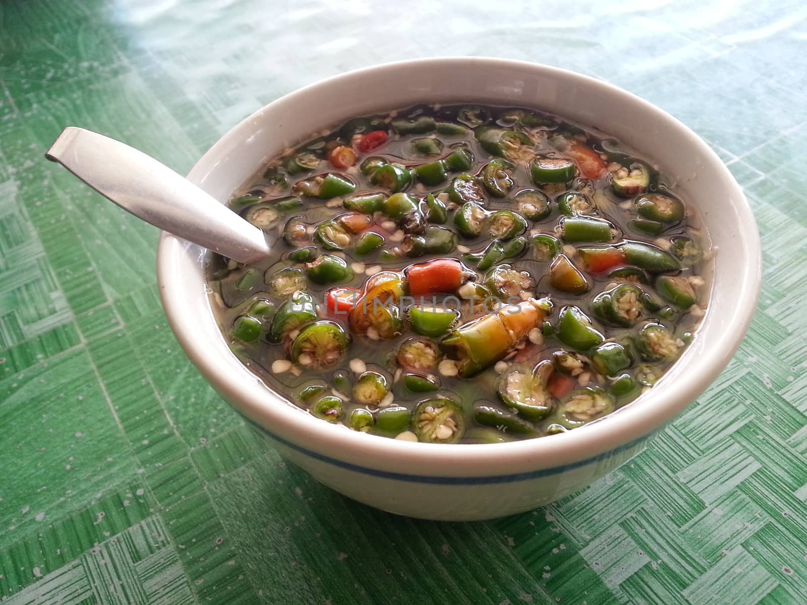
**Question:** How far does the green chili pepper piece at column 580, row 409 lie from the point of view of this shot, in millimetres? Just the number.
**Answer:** 184

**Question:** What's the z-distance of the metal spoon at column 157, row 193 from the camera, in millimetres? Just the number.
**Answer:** 193

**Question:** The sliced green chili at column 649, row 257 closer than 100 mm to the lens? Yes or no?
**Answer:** no

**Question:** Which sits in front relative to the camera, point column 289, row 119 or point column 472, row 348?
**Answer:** point column 472, row 348

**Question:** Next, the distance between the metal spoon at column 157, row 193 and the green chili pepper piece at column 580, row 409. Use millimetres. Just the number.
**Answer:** 96

